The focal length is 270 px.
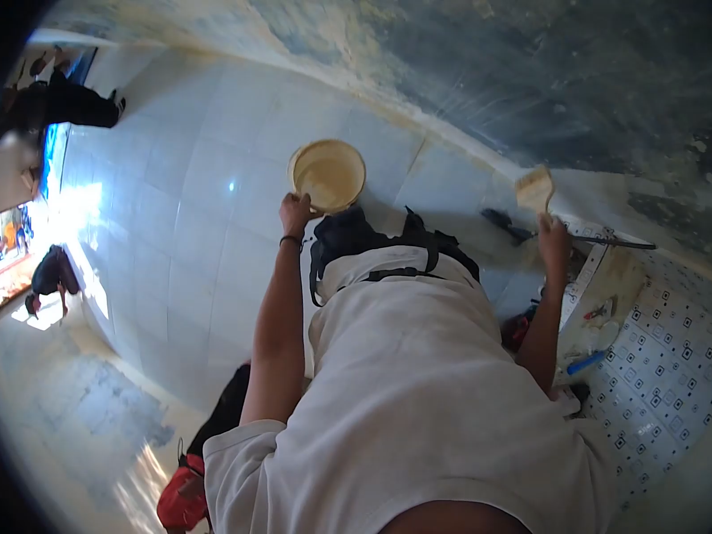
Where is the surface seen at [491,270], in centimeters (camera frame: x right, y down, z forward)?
(75.4, 2.0, 139.7)

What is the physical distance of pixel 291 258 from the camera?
1.659 ft

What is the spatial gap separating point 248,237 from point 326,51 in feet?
3.425

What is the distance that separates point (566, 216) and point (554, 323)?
3.494 feet

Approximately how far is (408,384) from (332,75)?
1207 mm

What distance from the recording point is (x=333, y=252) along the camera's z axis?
0.569 meters

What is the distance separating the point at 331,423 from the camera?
19.4 cm

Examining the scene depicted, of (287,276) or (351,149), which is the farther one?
(351,149)

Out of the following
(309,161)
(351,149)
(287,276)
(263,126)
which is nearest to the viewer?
(287,276)

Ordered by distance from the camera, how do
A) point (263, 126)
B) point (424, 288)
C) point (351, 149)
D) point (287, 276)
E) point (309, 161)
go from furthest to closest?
point (263, 126) → point (309, 161) → point (351, 149) → point (287, 276) → point (424, 288)

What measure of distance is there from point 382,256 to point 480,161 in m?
1.029

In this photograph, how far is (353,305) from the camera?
0.397m

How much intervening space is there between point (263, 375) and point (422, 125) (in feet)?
4.060

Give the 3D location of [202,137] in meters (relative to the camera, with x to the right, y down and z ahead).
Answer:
(-0.879, -0.710, 1.236)

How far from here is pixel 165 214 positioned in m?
1.398

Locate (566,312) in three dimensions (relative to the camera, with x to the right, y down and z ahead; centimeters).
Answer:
(88.9, 19.8, 90.4)

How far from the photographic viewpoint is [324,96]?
1143mm

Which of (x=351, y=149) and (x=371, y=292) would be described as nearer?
(x=371, y=292)

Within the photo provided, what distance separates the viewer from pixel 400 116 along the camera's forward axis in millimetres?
1128

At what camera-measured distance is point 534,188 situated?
1.611 ft

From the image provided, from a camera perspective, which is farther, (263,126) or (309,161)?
(263,126)

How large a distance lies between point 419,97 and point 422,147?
1.312 ft

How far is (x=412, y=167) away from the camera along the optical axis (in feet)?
4.059
